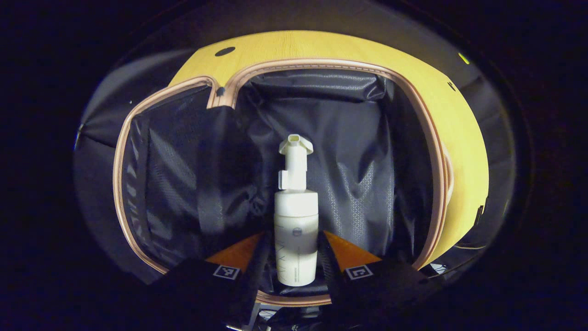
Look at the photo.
white pump bottle (x, y) ... (296, 230)
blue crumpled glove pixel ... No blue crumpled glove in this image.
the spot at pixel (194, 130) distance from viewpoint ... 15.4 cm.
